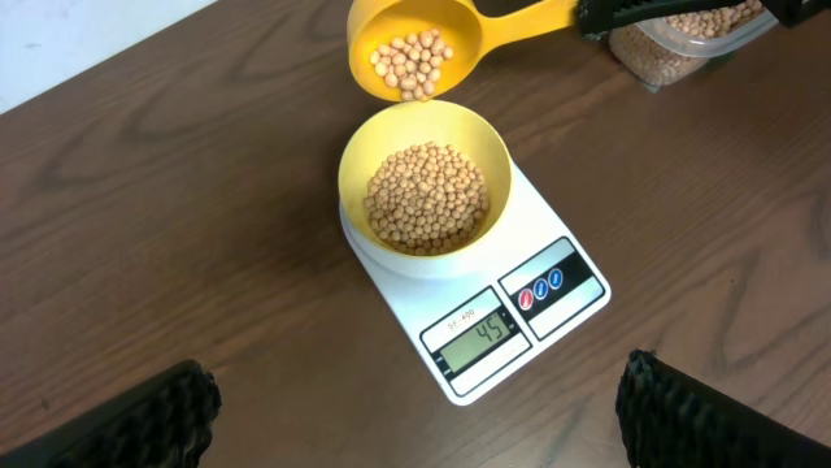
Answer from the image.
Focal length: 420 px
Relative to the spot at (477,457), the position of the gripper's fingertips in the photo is higher.
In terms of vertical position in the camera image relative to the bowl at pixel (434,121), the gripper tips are further down.
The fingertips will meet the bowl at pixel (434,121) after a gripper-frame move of 1.2 cm to the right, 0.8 cm up and 25.5 cm forward.
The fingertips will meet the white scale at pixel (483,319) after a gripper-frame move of 4.9 cm to the right, 12.6 cm down and 18.8 cm forward.
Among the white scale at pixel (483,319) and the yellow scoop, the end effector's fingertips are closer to the yellow scoop.
